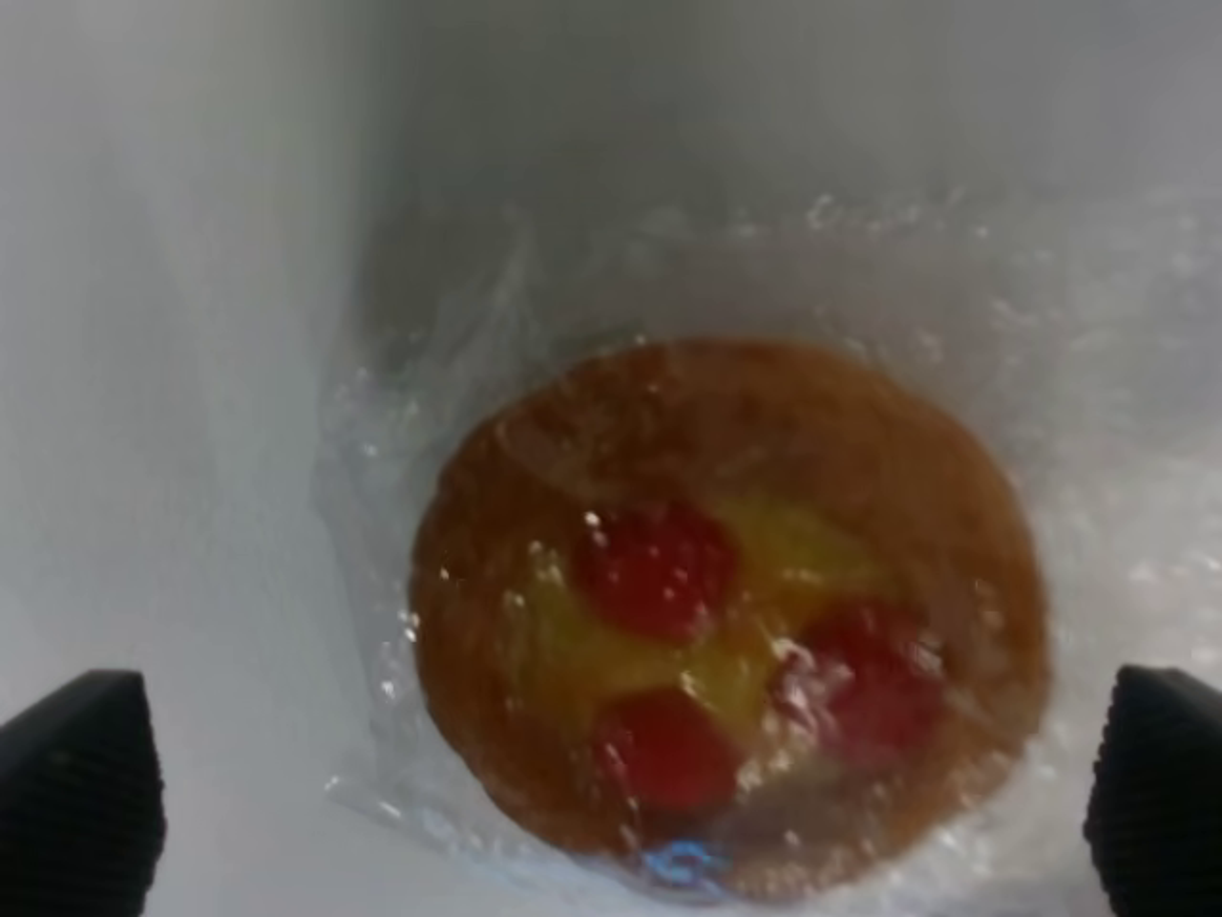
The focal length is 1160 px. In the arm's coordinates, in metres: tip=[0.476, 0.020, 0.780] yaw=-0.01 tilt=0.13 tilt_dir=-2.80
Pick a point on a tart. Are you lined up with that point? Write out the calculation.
Tart: at (736, 619)
Spot straight below the gripper: (643, 703)
Error right in the image ≈ 0.009 m
Error up in the image ≈ 0.011 m
Image right, in the arm's axes = (cos(yaw), sin(yaw)) = (cos(-0.01), sin(-0.01)) = (1.000, -0.010)
Image up, in the arm's axes = (-sin(yaw), cos(yaw)) = (0.010, 1.000)
Move = error right × image right + error up × image up = 0.009 × (1.000, -0.010) + 0.011 × (0.010, 1.000) = (0.009, 0.011) m
Target = tip + move = (0.476, 0.020) + (0.009, 0.011) = (0.485, 0.031) m
Distance to move = √(0.009² + 0.011²) = 0.014 m
Lined up (within 0.02 m)? 0.014 < 0.02, so yes
